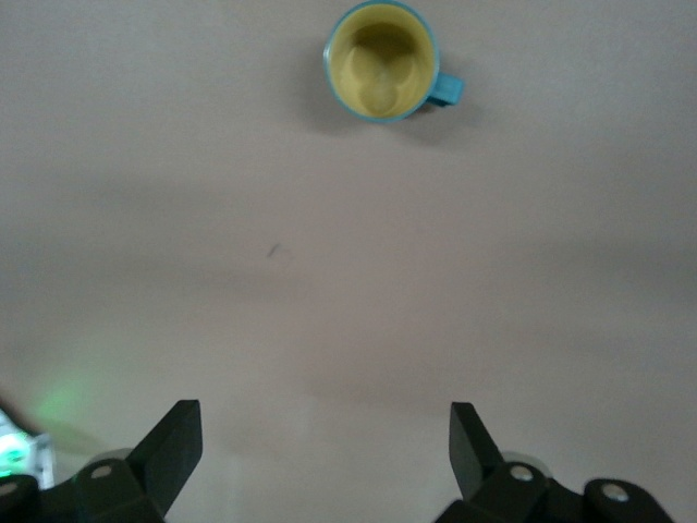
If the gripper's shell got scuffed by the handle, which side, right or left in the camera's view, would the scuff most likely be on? right
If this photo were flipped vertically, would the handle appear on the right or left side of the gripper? right
